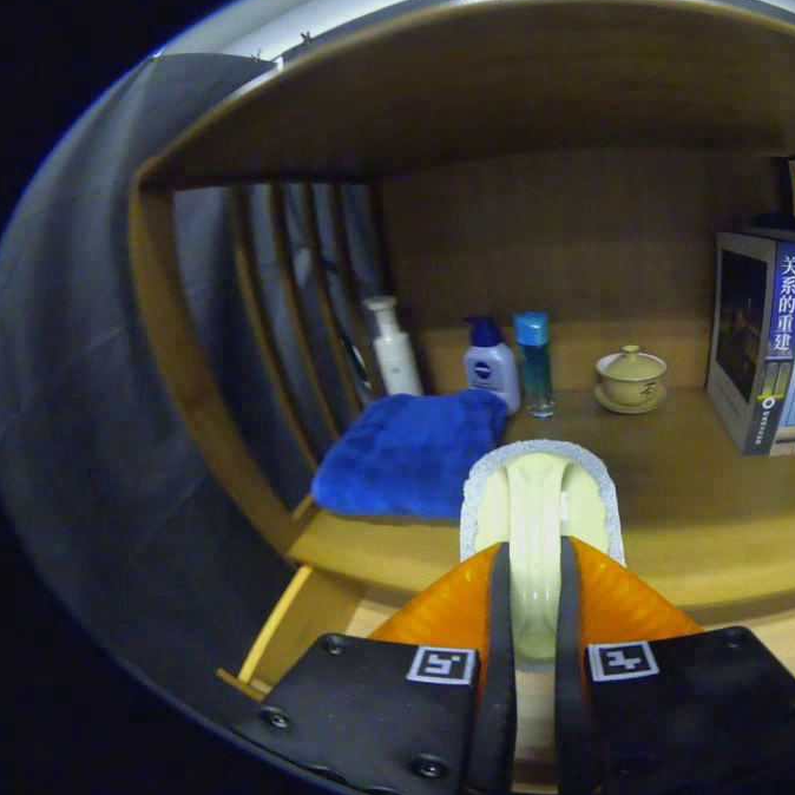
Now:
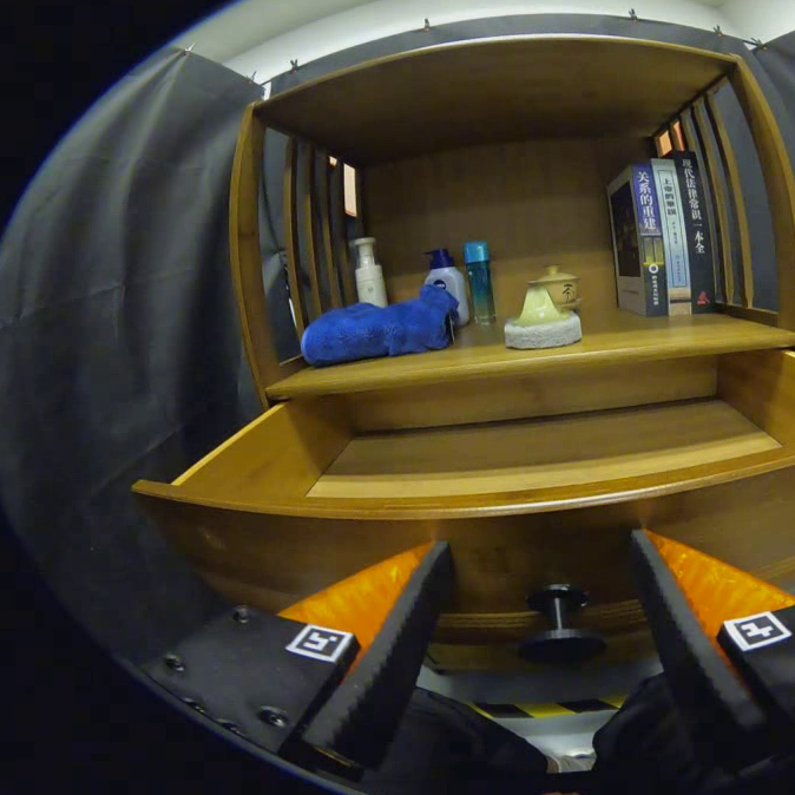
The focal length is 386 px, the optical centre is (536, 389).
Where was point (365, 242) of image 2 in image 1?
[384, 305]
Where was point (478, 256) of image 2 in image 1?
[533, 337]
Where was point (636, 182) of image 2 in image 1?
[778, 272]
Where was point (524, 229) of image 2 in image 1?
[599, 282]
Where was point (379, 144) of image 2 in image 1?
[397, 157]
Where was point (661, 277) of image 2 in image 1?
[774, 414]
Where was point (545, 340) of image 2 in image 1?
hidden
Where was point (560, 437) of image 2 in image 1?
hidden
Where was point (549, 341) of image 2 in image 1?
hidden
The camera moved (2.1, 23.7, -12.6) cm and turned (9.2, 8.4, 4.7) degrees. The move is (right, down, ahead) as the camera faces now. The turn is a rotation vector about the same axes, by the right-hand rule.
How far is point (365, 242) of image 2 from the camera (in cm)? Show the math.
Match in image 1: (384, 305)
Lens distortion: too large to triangulate
Estimated depth ~ 52.2 cm
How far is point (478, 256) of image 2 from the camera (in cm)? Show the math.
Match in image 1: (533, 337)
Lens distortion: too large to triangulate
Estimated depth ~ 54.8 cm
